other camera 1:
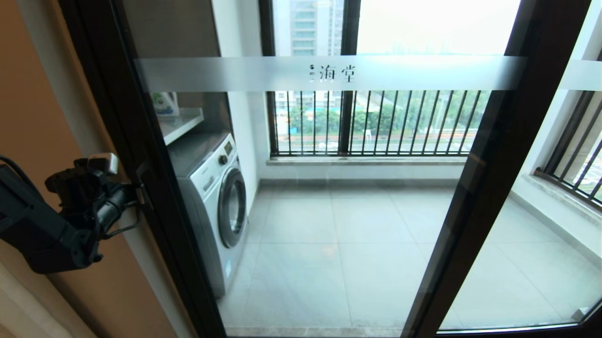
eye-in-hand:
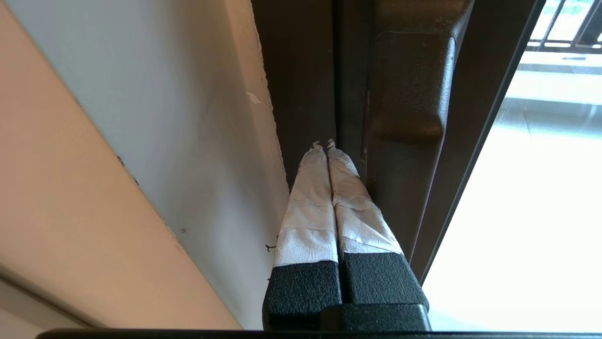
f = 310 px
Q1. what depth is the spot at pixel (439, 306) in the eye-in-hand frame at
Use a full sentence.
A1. From the lens, the spot at pixel (439, 306) in the eye-in-hand frame is about 1.043 m away.

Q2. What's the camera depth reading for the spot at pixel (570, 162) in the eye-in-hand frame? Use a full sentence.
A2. Measured from the camera, the spot at pixel (570, 162) in the eye-in-hand frame is 1.389 m away.

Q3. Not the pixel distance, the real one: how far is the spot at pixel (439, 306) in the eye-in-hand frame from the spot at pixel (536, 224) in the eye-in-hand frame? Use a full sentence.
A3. As the crow flies, the spot at pixel (439, 306) in the eye-in-hand frame to the spot at pixel (536, 224) in the eye-in-hand frame is 0.548 m.

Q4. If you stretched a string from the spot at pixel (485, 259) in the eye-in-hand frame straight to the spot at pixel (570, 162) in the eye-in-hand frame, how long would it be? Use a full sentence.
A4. The segment joining the spot at pixel (485, 259) in the eye-in-hand frame and the spot at pixel (570, 162) in the eye-in-hand frame has a length of 0.697 m.

